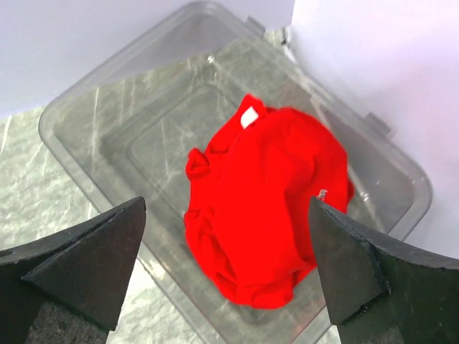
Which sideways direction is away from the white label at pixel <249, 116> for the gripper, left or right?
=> left
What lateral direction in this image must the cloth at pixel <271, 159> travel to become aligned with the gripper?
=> left
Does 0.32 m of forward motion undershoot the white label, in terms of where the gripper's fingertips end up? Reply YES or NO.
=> NO
